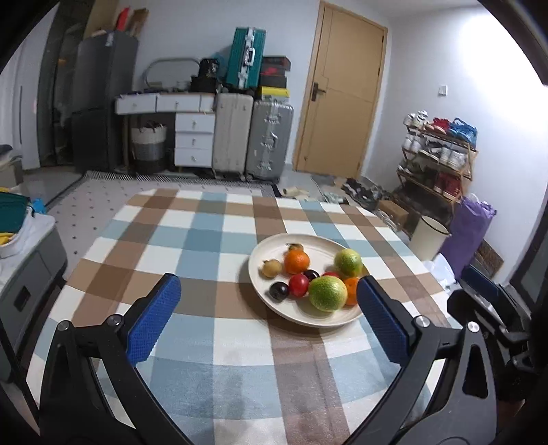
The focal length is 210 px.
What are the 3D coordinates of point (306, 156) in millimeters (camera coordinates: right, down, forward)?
(441, -675, 2369)

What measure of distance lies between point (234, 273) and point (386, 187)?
2305 mm

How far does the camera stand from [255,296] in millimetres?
274

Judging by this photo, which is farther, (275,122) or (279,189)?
(279,189)

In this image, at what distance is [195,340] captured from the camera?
0.197m

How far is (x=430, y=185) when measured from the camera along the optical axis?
1238 mm

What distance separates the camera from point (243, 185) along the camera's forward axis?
178.1cm

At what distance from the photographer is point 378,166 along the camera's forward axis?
225.8 cm

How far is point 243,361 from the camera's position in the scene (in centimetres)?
18.6

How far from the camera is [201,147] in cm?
170.6

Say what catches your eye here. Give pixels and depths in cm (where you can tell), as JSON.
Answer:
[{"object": "white bin", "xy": [430, 241], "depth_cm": 101.7}, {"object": "fridge", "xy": [99, 103]}, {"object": "shoe rack", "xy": [438, 154], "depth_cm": 111.1}, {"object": "checked tablecloth", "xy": [206, 240], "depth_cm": 36.5}, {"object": "door", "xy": [343, 92], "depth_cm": 201.5}, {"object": "cream plate", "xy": [271, 248], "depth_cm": 35.0}]

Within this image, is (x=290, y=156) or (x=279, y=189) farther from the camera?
(x=290, y=156)

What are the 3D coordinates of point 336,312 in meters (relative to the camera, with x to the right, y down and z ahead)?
(0.095, 0.136, 0.262)

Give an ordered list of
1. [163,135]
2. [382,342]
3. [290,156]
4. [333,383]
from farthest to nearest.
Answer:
[290,156] > [163,135] > [333,383] > [382,342]

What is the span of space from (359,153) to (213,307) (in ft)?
8.699

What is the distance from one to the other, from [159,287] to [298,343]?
0.194 m

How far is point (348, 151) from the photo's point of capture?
7.849 ft

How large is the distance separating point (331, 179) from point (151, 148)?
1.956 metres
